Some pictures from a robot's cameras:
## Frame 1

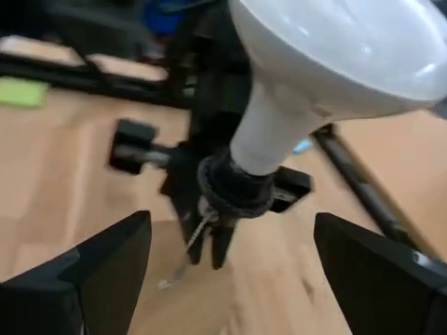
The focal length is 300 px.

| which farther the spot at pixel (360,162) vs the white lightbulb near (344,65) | the spot at pixel (360,162) |
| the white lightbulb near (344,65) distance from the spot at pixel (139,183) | 37.5 centimeters |
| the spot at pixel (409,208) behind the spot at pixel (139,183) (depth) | 20.8 centimeters |
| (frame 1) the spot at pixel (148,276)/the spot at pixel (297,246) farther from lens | the spot at pixel (297,246) |
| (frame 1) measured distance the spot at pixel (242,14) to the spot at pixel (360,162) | 69.0 centimeters |
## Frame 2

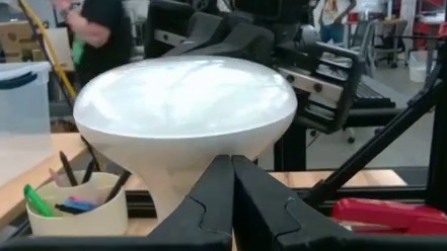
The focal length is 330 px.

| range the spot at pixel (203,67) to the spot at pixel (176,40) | 15.2 centimeters |
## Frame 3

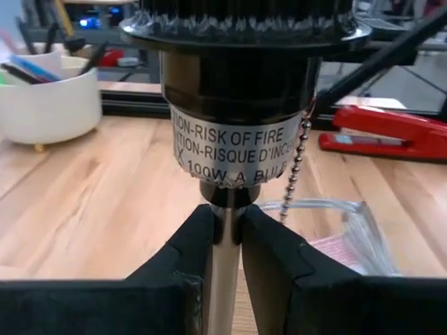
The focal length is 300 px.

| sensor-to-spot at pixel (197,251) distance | 7.0 centimeters |
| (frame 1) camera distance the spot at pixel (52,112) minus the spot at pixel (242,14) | 36.3 centimeters |
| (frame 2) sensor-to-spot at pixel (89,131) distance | 12.4 centimeters |
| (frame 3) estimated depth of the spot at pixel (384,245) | 28.3 centimeters |
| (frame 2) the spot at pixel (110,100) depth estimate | 13.2 centimeters |
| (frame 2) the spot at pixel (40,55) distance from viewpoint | 219.6 centimeters |
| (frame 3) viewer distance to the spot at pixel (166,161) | 38.0 centimeters |
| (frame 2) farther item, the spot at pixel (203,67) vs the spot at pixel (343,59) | the spot at pixel (343,59) |
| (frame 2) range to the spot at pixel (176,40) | 29.0 centimeters |
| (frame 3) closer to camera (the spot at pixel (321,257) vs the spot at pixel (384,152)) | the spot at pixel (321,257) |
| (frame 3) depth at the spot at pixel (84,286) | 3.4 centimeters |
